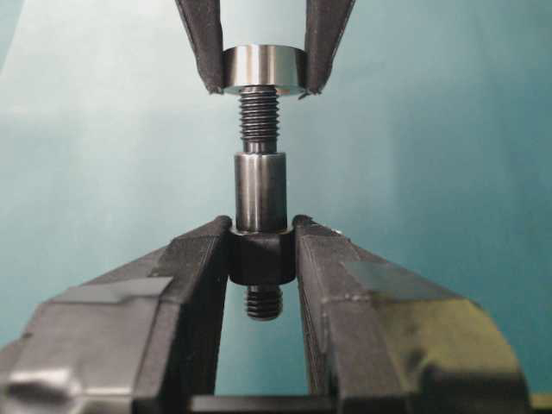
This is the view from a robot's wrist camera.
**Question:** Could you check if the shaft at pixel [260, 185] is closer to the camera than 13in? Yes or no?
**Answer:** Yes.

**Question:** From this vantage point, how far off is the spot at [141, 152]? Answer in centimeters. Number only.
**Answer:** 29

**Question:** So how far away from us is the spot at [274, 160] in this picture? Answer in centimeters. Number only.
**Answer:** 15

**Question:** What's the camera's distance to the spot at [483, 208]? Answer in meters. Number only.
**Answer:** 0.26

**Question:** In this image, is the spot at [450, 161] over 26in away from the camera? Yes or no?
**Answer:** No.

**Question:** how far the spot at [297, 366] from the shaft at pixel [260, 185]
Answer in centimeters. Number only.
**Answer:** 10

